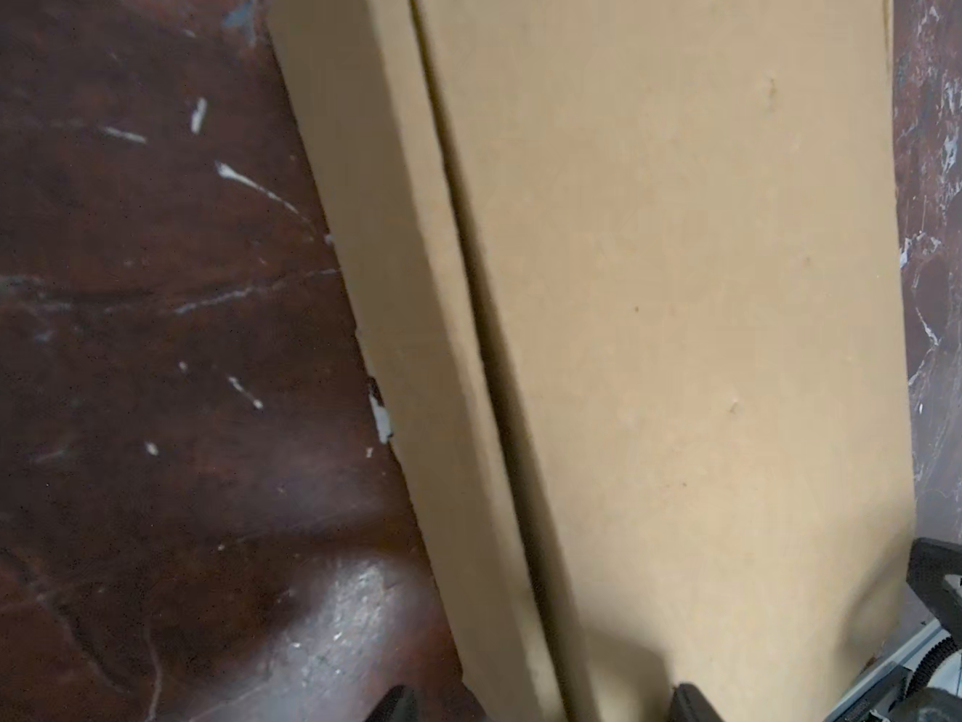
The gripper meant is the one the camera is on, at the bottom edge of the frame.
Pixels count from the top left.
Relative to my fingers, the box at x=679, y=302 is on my right.
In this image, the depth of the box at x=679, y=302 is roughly 9.2 centimetres.
